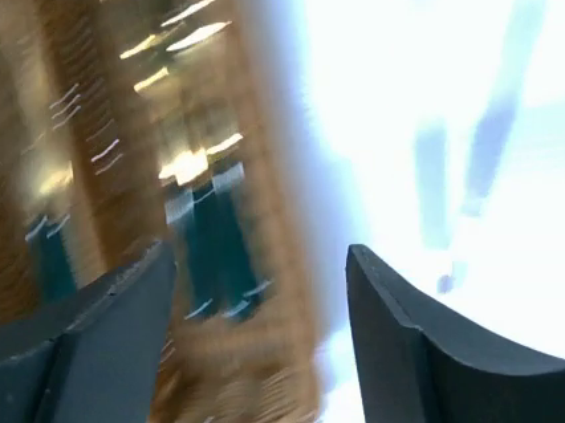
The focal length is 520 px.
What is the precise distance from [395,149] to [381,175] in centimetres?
1.6

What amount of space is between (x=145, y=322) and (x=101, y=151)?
194mm

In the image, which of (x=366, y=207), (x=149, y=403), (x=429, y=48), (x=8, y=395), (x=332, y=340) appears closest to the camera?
(x=8, y=395)

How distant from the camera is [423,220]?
28.2 centimetres

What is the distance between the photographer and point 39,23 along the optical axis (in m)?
0.254

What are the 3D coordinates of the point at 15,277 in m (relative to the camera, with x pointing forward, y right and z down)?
(0.325, -0.168, 0.042)

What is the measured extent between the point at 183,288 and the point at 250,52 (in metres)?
0.140

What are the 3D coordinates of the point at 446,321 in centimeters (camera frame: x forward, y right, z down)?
(9.0, 2.8, 1.9)

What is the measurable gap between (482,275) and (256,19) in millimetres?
183

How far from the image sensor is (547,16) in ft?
0.809

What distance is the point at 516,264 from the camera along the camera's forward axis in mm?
278

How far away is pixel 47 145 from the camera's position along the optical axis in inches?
10.00

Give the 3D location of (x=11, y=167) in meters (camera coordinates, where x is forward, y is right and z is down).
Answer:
(0.315, -0.166, -0.027)

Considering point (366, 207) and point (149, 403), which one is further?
point (366, 207)

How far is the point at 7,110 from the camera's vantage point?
30.7 centimetres

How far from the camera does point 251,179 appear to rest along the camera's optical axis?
28.4 centimetres

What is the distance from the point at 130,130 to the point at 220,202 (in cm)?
6.6

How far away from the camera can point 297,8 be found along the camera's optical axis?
0.268 metres

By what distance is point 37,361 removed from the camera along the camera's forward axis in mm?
70

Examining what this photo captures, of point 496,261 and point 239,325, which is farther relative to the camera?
point 239,325

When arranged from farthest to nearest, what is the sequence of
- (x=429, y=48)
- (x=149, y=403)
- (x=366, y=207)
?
(x=366, y=207) > (x=429, y=48) > (x=149, y=403)

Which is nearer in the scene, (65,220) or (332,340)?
(65,220)

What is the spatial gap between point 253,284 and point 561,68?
0.194m
